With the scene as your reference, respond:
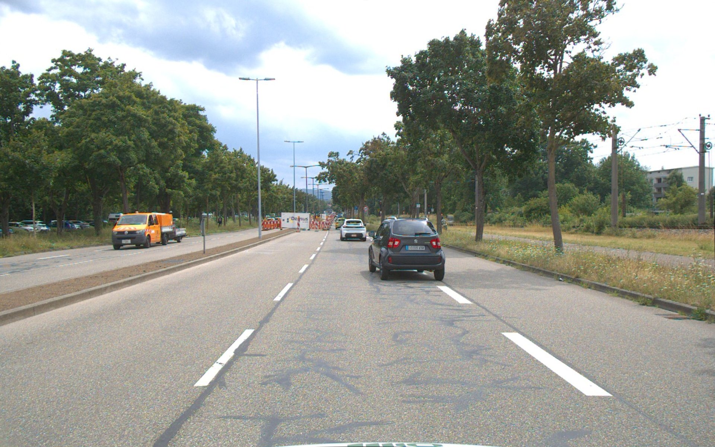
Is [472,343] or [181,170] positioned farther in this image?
[181,170]

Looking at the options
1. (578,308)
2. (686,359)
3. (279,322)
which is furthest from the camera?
(578,308)

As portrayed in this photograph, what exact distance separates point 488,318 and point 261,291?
17.4 feet

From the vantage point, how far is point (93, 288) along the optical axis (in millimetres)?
11494

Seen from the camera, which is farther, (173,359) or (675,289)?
(675,289)

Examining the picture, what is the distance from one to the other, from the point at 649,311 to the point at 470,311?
305 centimetres

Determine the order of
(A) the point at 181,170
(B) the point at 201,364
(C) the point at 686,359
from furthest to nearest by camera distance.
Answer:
(A) the point at 181,170 → (C) the point at 686,359 → (B) the point at 201,364

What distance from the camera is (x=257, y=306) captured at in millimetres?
10498

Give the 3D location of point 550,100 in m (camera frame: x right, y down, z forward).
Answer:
(6.44, -3.91, 20.69)

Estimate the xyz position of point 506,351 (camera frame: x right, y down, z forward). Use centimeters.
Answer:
(170, 148, 712)

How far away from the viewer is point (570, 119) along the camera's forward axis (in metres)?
20.2

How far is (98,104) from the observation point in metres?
43.2

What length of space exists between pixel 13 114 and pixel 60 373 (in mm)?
50930

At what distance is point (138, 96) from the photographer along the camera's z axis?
46.3 m

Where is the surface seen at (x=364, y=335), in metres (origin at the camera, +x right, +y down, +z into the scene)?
(0.02, 1.45, 7.93)

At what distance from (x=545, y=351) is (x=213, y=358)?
3.82 m

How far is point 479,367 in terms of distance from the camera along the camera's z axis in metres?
6.25

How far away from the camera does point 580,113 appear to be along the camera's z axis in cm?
1921

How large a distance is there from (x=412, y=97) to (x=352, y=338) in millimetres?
28196

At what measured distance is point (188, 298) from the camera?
11.5 meters

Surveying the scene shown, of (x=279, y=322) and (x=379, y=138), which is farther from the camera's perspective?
(x=379, y=138)

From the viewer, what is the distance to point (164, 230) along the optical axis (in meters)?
36.4

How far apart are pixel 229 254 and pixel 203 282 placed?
34.3 feet
